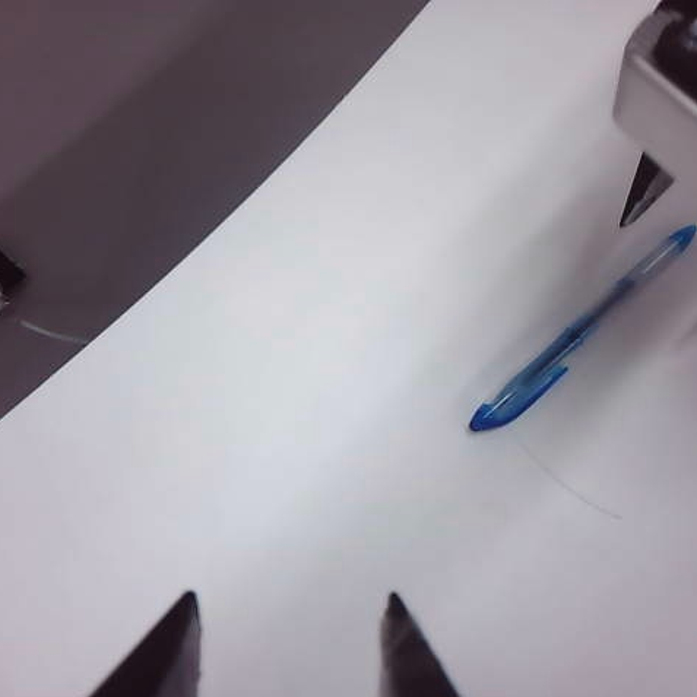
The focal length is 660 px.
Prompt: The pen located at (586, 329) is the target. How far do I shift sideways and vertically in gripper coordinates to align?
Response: The sideways and vertical offset from the gripper's axis to the pen located at (586, 329) is 11.8 cm right and 6.5 cm down.

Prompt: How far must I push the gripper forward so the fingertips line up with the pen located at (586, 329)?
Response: Close to 22.0 cm.

